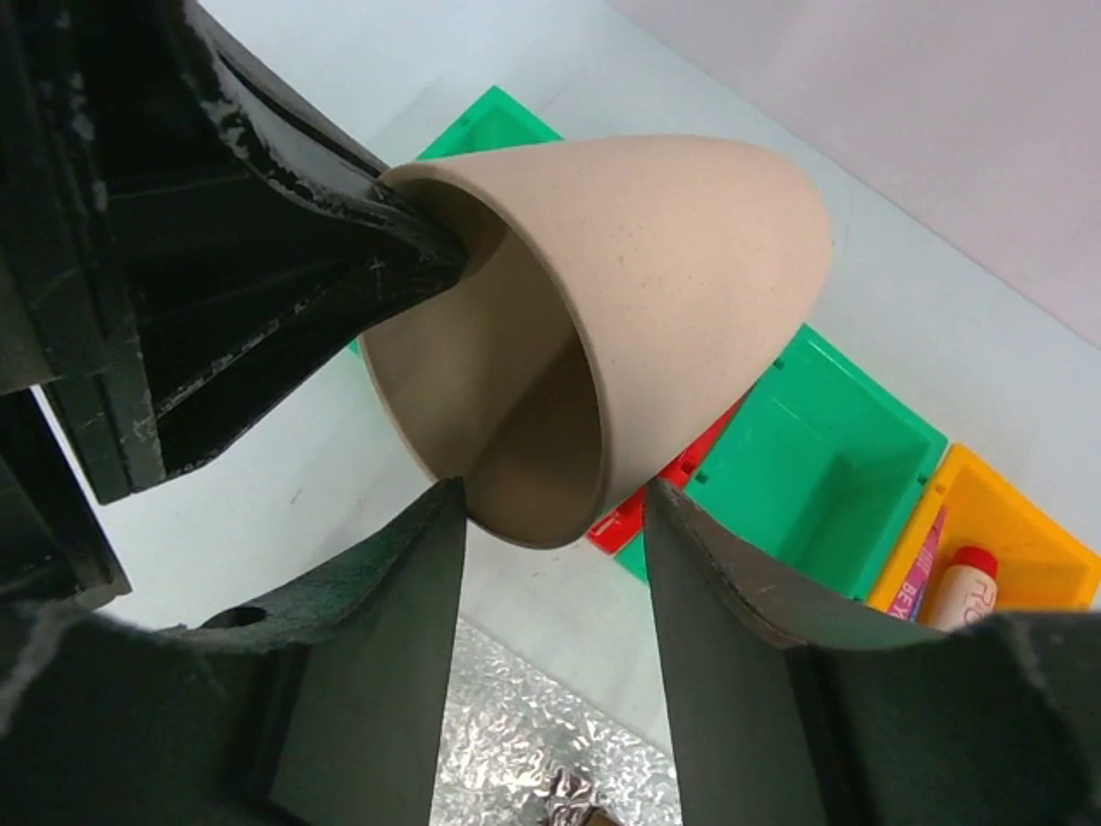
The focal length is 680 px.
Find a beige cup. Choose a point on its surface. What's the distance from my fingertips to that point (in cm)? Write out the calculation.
Where the fingertips would meet: at (552, 493), depth ≈ 14.9 cm
Beige cup: at (644, 271), depth ≈ 11.6 cm
Forward = object depth - fingertip depth = 11.6 - 14.9 = -3.3 cm
Right of the fingertips ≈ 1.6 cm
Down from the fingertips ≈ -4.2 cm
Distance = √(forward² + right² + down²) = √((-3.3)² + 1.6² + (-4.2)²) = 5.6 cm
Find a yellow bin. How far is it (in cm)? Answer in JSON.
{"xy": [1050, 572], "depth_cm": 42.3}
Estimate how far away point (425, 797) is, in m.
0.11
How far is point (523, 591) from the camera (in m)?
0.42
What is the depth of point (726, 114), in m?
0.55
